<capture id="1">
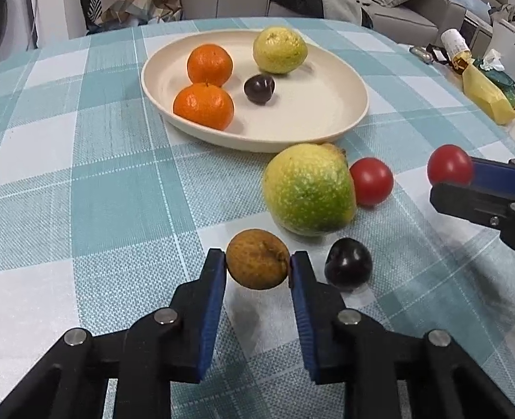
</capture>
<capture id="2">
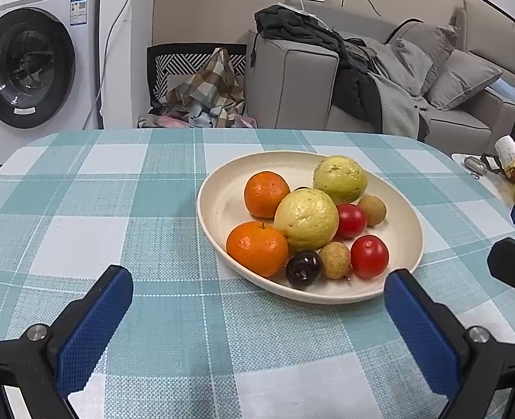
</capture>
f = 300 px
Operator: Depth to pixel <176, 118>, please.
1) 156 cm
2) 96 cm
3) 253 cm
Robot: 1
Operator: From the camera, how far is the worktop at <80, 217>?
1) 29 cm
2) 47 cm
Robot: 1
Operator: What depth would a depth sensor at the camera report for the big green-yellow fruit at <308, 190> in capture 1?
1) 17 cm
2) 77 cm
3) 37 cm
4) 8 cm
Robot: 1
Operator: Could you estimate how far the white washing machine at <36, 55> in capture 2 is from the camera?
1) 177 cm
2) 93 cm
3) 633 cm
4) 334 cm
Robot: 2
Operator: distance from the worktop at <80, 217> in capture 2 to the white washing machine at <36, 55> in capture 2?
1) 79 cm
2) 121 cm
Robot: 2
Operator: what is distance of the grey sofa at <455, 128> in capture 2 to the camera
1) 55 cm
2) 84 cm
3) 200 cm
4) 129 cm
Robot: 4
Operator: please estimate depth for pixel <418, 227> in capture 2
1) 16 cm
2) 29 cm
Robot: 2
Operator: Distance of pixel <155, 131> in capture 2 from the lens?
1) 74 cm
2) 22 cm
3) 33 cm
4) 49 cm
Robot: 4
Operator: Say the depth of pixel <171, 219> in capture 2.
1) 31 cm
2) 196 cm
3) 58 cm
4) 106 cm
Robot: 1
